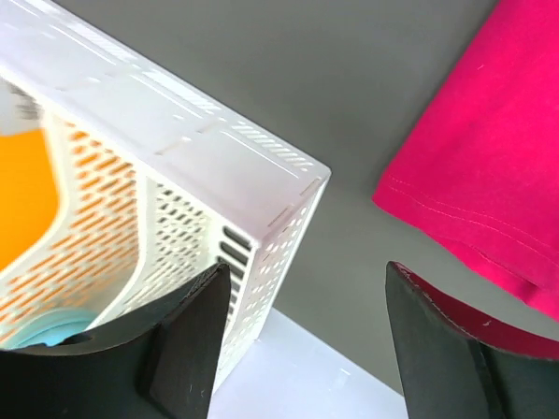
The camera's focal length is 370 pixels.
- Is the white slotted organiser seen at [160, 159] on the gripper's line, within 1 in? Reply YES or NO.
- NO.
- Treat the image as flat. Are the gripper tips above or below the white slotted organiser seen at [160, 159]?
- Below.
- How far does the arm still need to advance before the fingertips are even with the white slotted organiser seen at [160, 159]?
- 3.2 in.
